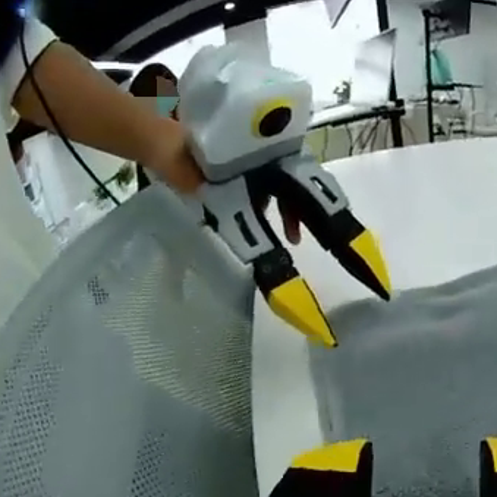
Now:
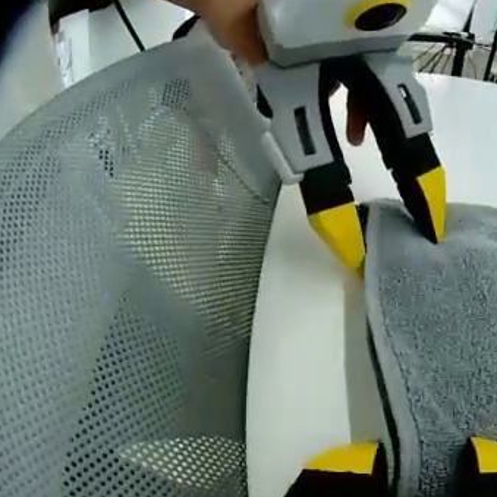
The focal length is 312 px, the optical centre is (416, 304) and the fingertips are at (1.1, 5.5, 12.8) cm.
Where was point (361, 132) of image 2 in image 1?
[296, 230]
